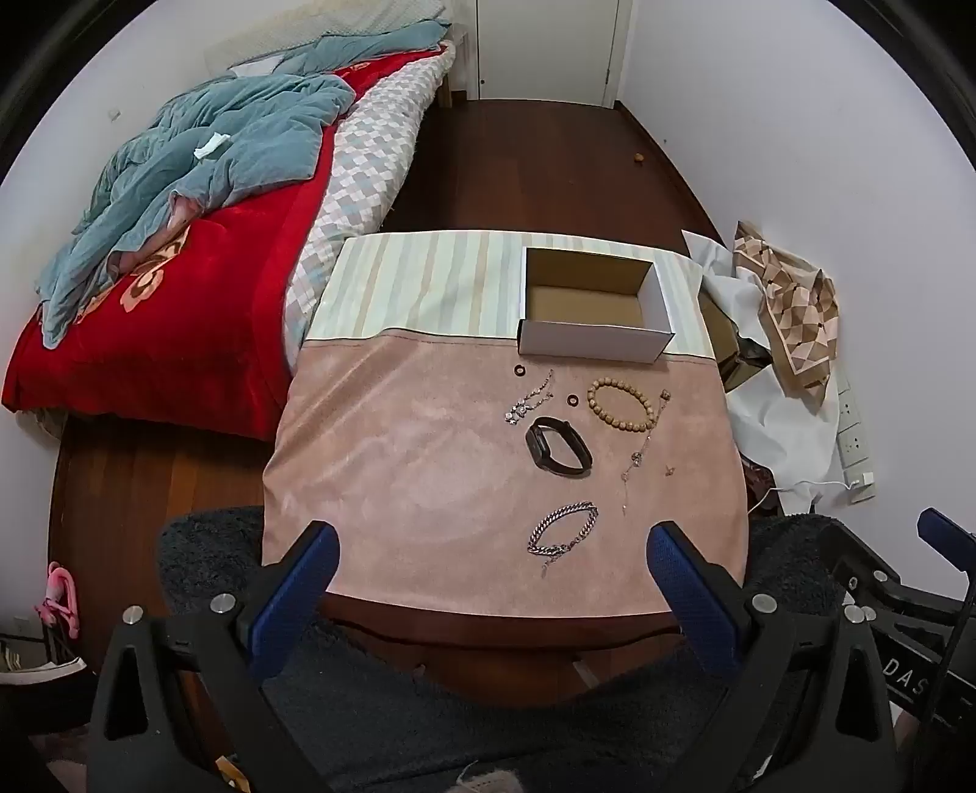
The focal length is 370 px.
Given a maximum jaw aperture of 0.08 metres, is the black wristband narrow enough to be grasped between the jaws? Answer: yes
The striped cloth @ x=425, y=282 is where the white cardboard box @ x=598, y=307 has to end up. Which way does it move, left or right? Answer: left
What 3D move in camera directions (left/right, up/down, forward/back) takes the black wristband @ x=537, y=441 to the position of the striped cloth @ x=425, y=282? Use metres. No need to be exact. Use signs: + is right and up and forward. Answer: [-0.14, 0.22, 0.10]
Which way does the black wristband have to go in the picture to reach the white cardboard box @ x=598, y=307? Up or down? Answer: up
